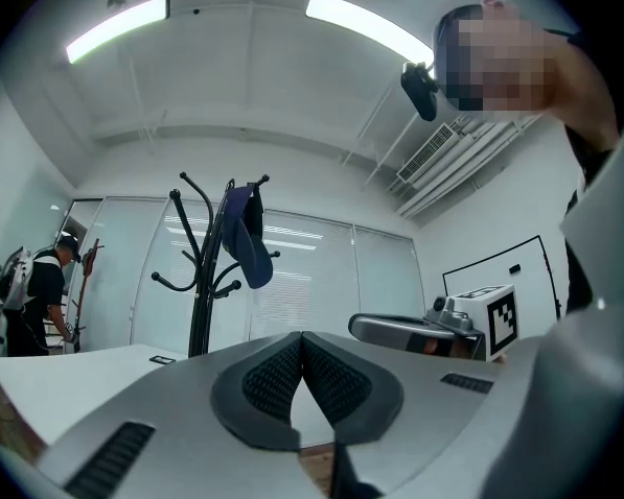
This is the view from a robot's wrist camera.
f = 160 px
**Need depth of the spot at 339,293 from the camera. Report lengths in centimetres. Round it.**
about 153 centimetres

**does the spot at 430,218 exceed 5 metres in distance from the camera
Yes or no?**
no

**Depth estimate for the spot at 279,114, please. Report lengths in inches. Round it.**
about 58 inches

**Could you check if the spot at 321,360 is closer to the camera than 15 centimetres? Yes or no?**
yes

